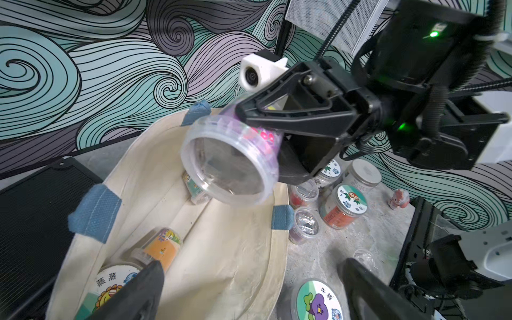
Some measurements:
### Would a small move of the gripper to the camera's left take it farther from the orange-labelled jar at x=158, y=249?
no

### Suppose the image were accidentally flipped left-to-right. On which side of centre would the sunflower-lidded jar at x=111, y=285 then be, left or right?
right

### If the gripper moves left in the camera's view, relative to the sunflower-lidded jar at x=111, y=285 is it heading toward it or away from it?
toward it

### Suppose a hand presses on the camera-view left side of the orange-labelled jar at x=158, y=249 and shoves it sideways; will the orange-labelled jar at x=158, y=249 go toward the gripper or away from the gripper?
toward the gripper

